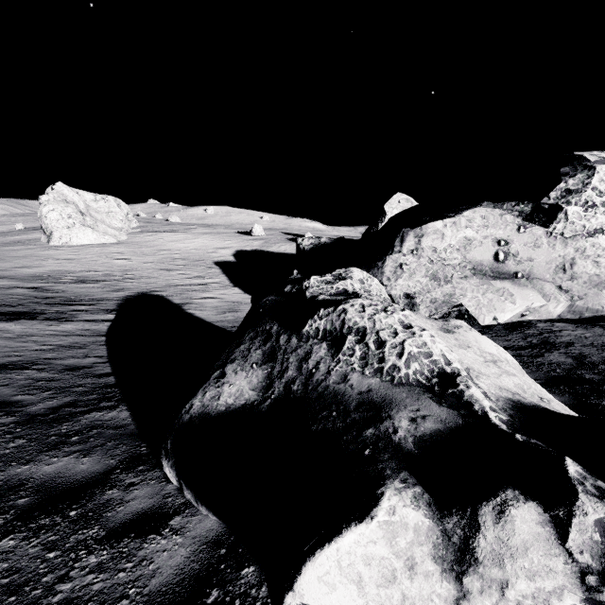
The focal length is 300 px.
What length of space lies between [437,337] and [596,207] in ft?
44.2

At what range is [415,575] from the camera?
5.72ft

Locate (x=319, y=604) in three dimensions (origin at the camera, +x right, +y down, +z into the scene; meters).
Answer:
(0.10, 1.78, 1.78)

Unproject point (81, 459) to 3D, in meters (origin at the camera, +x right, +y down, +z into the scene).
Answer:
(-3.14, 2.24, 4.30)

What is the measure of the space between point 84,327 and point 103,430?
10.1 m

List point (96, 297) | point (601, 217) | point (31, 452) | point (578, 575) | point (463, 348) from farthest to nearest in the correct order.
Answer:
point (96, 297)
point (601, 217)
point (31, 452)
point (463, 348)
point (578, 575)

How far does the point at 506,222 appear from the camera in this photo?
12.9 meters

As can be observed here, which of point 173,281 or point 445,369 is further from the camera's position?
point 173,281

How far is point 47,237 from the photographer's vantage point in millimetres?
37125

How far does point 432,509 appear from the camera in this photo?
1.91m

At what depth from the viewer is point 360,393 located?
9.71ft

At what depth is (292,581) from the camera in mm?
1875

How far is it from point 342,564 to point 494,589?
2.66ft

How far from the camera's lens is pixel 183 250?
3719 cm

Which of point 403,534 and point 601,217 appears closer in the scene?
point 403,534

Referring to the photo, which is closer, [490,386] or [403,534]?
[403,534]

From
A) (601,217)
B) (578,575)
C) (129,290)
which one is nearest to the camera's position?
(578,575)

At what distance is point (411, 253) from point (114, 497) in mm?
13593

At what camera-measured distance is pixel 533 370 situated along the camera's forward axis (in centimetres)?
866

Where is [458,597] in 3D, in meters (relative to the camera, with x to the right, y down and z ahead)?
(0.86, 1.62, 1.66)

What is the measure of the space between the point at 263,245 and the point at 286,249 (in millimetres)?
3471

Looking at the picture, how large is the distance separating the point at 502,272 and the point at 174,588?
570 inches

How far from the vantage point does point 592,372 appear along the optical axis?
8.41 m
